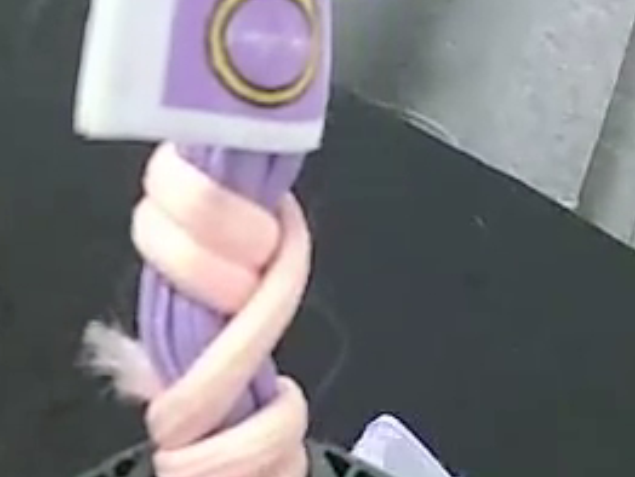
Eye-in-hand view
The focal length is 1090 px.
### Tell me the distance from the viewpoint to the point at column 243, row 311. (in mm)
110

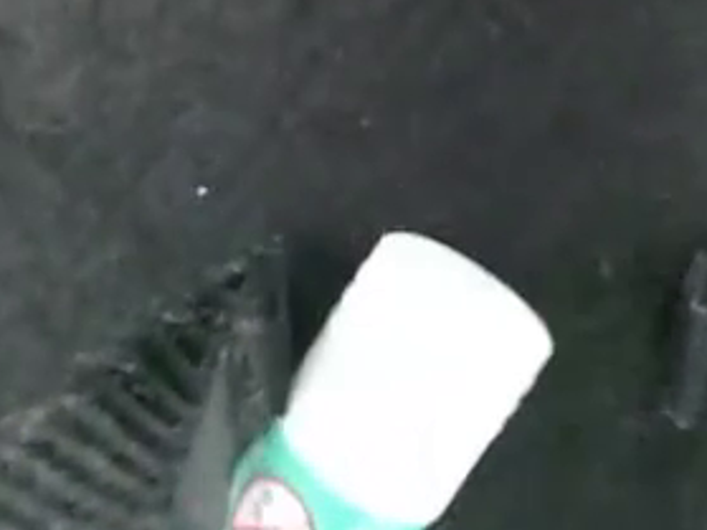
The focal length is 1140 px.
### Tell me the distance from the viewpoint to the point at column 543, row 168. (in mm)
122

